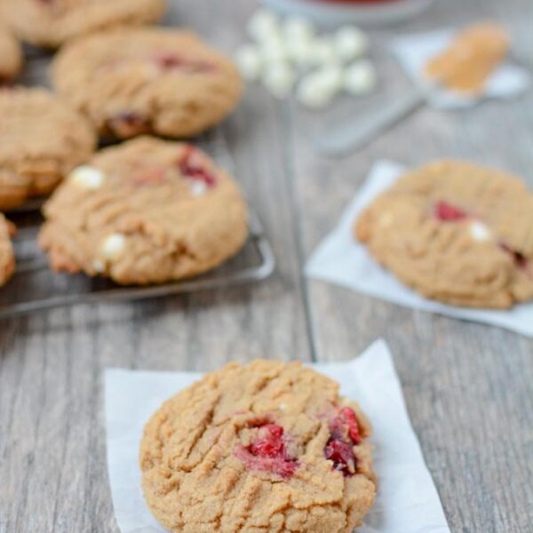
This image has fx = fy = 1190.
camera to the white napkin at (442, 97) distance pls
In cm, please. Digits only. 51.8
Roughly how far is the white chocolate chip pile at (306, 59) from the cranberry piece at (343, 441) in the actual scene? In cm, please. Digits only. 21.9
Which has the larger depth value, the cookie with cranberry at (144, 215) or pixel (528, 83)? pixel (528, 83)
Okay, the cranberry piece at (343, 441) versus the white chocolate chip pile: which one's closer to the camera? cranberry piece
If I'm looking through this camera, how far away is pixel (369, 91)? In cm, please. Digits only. 52.2
